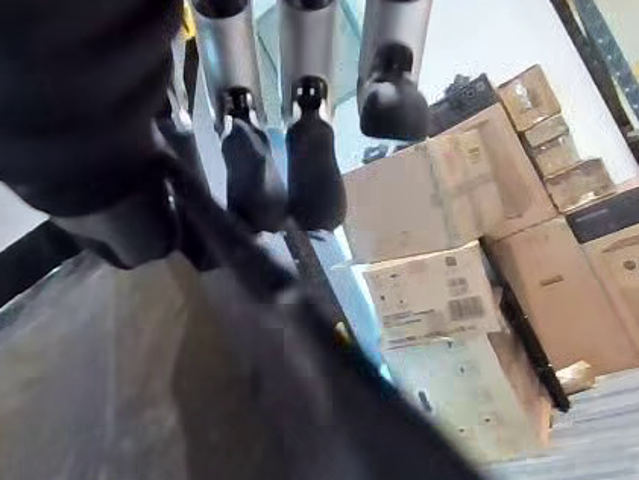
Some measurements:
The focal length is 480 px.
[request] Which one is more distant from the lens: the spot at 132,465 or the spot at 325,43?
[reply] The spot at 325,43
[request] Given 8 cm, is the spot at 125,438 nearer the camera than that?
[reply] No
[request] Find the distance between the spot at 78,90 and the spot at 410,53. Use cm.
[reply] Roughly 10.4 cm
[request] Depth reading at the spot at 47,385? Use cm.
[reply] Roughly 12.3 cm
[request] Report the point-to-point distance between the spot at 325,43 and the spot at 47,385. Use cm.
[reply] Roughly 12.0 cm
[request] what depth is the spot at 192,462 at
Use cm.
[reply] Roughly 8.8 cm
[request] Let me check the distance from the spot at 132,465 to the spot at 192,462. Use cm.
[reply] Roughly 1.7 cm
